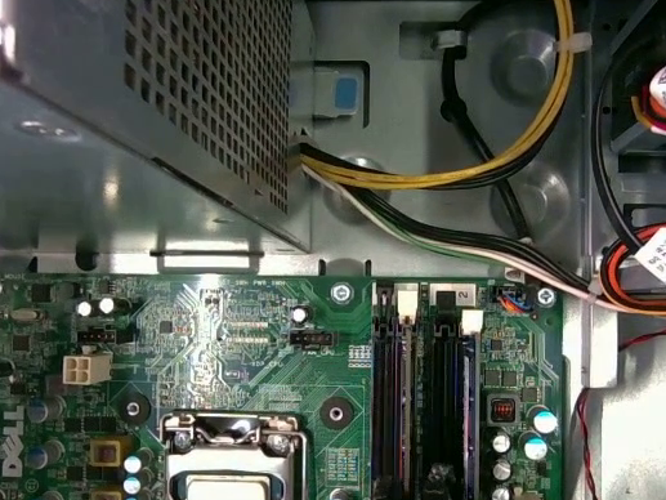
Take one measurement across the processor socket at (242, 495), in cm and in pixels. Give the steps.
Actual size ≈ 4.9 cm
Endpoints: (165, 497), (305, 495)
Size in the image = √((305 − 165)² + (497 − 495)²) = 140 px
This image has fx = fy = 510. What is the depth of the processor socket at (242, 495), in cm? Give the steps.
Depth = focal length × actual size ÷ size in the image = 510 × 4.9 ÷ 140 = 17.9 cm
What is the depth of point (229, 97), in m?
0.105
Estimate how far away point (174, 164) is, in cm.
7.8
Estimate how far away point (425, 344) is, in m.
0.170
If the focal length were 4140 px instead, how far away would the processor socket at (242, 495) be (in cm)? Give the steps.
Depth = focal length × actual size ÷ size in the image = 4140 × 4.9 ÷ 140 = 144.9 cm
